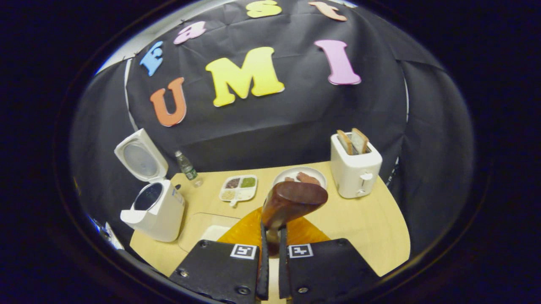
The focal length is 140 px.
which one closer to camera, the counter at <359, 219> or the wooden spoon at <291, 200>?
the wooden spoon

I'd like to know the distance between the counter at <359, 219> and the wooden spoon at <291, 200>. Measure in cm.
35.9 cm

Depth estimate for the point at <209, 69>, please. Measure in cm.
50.0 cm

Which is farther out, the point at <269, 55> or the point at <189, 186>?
the point at <189, 186>

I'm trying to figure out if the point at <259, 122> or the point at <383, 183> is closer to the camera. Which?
the point at <383, 183>

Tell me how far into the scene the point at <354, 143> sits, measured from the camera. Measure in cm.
38.7 cm

